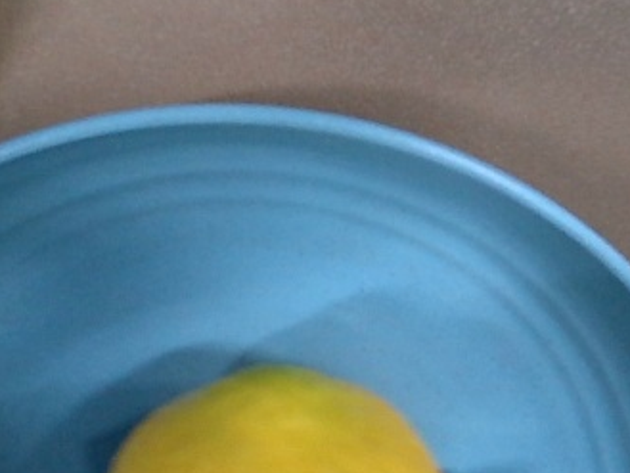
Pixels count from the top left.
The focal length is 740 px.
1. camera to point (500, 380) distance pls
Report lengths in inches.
5.6 in.
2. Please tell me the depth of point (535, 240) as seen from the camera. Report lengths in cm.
12.7 cm.
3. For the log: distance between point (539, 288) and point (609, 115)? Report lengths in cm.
3.6 cm.
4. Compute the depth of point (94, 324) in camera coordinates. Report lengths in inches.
5.5 in.
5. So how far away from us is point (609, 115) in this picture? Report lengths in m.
0.138 m.
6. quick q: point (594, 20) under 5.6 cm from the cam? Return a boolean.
False
